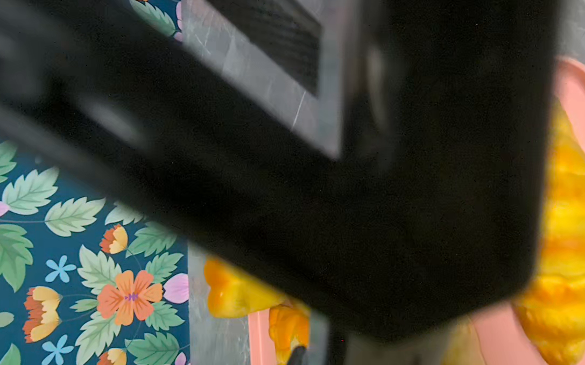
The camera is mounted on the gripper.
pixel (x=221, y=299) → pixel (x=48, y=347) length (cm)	29.5
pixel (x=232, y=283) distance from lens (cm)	36.9
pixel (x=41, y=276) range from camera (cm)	52.8
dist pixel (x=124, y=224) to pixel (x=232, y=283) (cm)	29.3
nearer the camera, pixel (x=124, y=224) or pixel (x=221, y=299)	pixel (x=221, y=299)
